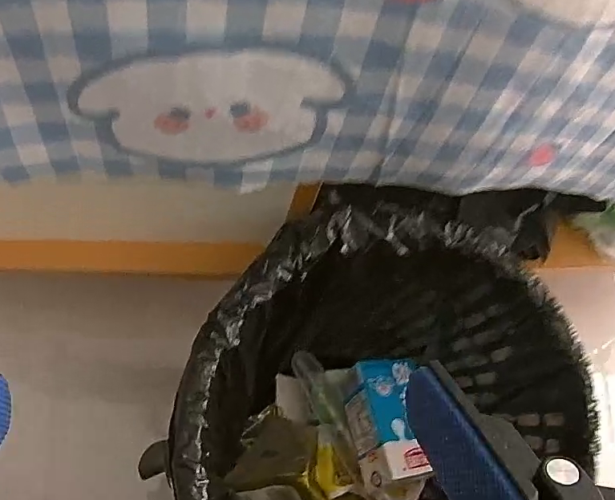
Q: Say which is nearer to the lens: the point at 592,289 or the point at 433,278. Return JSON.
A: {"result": "point at 433,278"}
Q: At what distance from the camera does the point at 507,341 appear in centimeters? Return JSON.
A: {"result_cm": 35.3}
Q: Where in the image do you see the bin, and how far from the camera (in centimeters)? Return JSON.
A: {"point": [211, 378], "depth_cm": 25.3}
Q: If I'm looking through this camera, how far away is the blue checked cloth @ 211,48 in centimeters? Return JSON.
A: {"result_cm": 18.1}
